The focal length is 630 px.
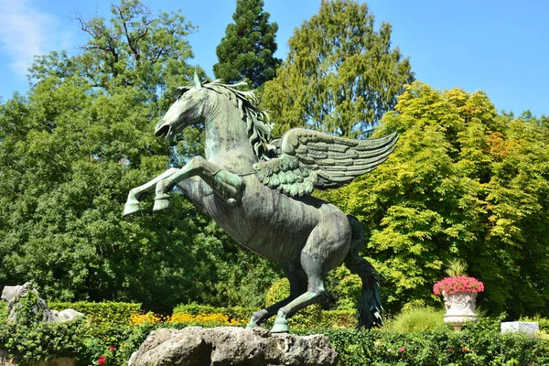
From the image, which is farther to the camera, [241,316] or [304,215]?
[241,316]

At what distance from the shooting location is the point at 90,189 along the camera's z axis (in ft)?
65.4

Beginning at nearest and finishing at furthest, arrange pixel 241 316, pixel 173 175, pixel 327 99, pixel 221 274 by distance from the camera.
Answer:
pixel 173 175, pixel 241 316, pixel 221 274, pixel 327 99

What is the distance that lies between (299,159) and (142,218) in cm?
1520

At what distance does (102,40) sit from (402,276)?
1661cm

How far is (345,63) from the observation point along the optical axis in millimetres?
30234

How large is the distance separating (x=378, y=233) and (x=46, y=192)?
35.9 ft

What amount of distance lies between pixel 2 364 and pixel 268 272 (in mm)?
16403

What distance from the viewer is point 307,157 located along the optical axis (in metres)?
6.70

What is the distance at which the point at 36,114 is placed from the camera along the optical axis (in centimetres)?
2236

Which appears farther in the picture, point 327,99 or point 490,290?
point 327,99

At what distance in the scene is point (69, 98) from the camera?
899 inches

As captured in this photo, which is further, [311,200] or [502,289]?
[502,289]

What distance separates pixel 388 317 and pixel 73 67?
58.3 feet

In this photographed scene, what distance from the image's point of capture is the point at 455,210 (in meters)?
20.7

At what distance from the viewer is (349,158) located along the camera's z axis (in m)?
6.94

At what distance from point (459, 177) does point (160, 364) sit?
1807cm

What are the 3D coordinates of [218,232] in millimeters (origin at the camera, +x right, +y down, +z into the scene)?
(-2246, 1990, 25016)

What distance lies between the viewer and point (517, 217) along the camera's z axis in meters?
21.2

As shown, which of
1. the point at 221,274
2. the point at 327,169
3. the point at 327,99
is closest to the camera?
the point at 327,169

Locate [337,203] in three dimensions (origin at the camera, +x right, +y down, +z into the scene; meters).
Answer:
(2.36, 0.77, 23.58)

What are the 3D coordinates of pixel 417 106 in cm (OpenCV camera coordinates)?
(544, -290, 2380)

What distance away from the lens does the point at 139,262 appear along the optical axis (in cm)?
2075
